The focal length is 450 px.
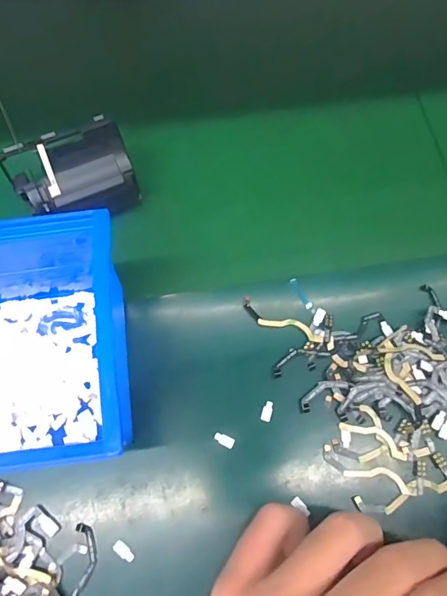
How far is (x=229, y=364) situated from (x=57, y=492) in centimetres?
11.0

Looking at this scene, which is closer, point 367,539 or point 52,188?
point 367,539

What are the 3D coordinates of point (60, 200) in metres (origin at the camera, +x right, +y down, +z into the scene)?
(-0.095, -0.057, 0.268)

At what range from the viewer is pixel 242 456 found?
23.9 cm

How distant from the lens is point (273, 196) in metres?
0.312

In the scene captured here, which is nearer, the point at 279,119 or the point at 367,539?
the point at 367,539

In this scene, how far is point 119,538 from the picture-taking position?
0.223 metres

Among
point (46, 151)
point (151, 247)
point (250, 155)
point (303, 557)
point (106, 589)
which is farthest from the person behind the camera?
point (250, 155)

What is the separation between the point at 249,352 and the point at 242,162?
0.144 m

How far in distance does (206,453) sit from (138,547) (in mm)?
56

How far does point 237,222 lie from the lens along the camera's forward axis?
303 millimetres

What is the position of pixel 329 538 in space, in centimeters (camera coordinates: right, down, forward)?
(4.4, 9.9, 18.5)

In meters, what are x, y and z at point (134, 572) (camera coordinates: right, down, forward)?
(-0.044, 0.136, 0.221)

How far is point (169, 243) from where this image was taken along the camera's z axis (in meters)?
0.293

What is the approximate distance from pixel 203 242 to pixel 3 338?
131 millimetres

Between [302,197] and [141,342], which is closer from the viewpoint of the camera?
[141,342]

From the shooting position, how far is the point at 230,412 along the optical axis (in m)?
0.245

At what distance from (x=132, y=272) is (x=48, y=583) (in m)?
0.167

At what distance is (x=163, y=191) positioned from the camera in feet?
1.019

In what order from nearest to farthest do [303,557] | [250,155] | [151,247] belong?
[303,557], [151,247], [250,155]

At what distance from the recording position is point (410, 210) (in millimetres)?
308

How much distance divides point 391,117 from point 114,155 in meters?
0.204

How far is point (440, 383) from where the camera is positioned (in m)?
0.246
